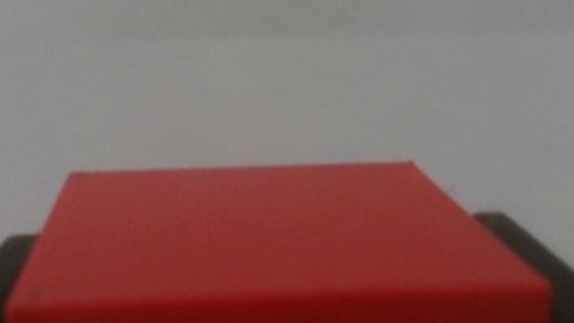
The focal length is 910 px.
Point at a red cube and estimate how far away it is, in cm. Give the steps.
Location: (290, 295)
Endpoints: (11, 295), (548, 295)
Span in the image = 548 − 11 = 537 px
Actual span ≈ 5.6 cm
Depth = focal length × actual span ÷ span in the image = 910 × 5.6 ÷ 537 = 9.5 cm
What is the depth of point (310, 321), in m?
0.094
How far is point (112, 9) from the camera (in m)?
0.208
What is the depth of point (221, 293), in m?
0.095
